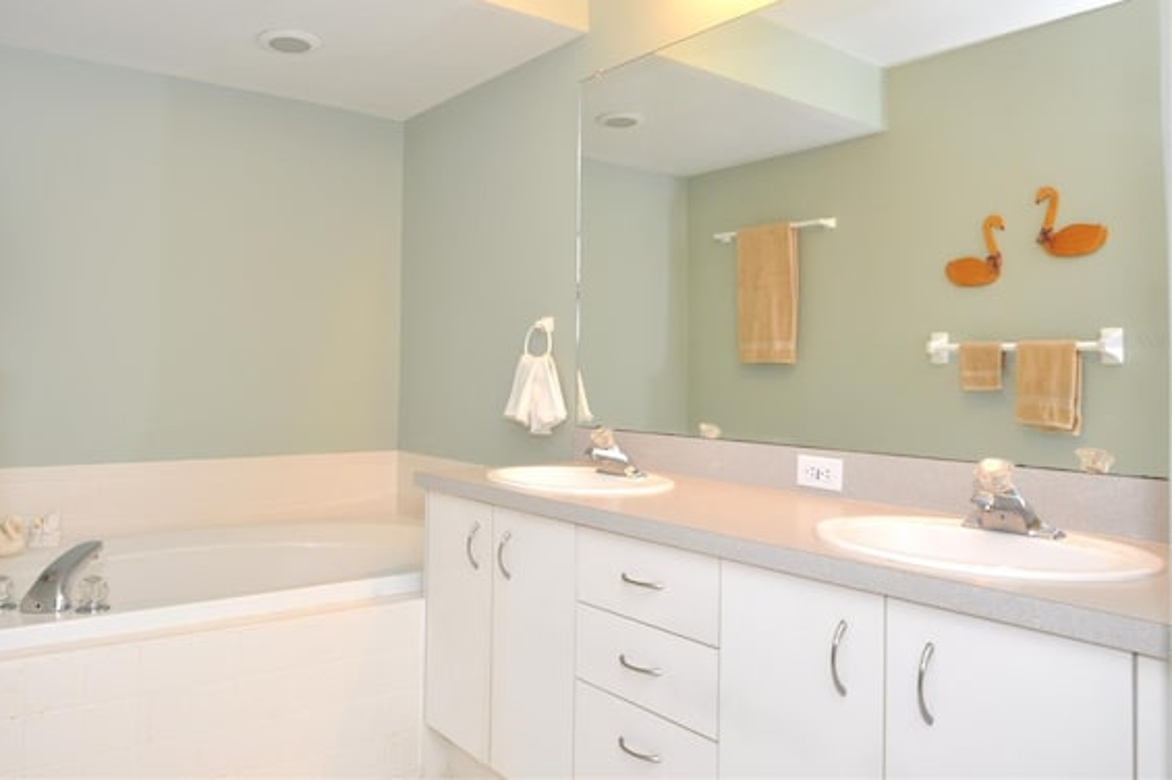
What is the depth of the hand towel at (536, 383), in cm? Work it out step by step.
Edges: (532, 323), (548, 435)
Physical size ≈ 37.4 cm
Size in pixels = √((548 − 532)² + (435 − 323)²) = 113 px
Focal length ≈ 850 px
Distance from the camera = focal length × physical size / size in pixels = 850 × 37.4 / 113 = 281.3 cm
